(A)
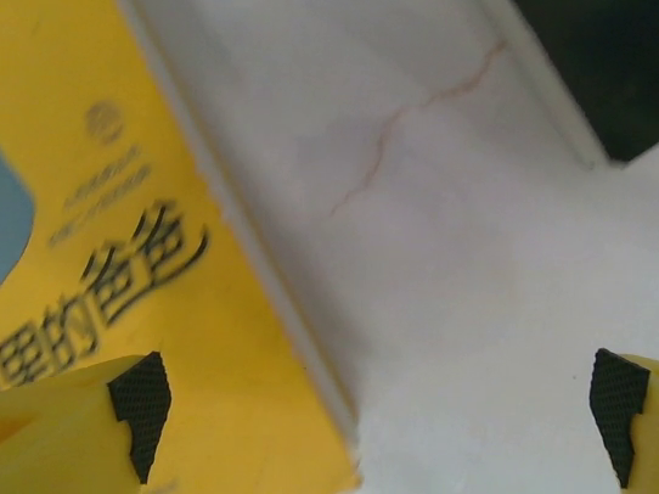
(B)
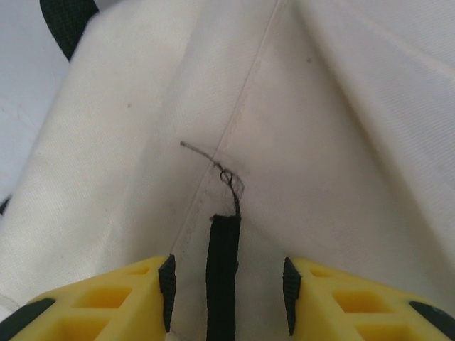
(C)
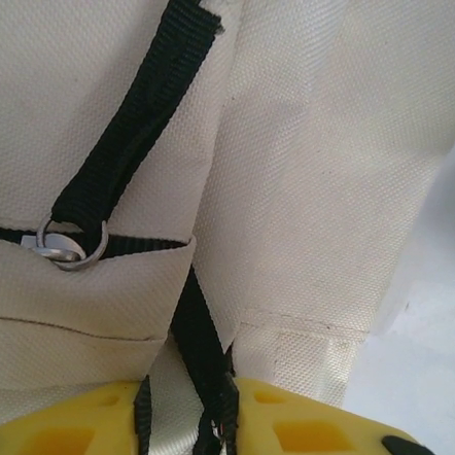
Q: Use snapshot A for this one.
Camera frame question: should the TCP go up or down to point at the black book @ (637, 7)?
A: Up
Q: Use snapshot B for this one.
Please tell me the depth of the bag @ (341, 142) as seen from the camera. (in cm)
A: 11.1 centimeters
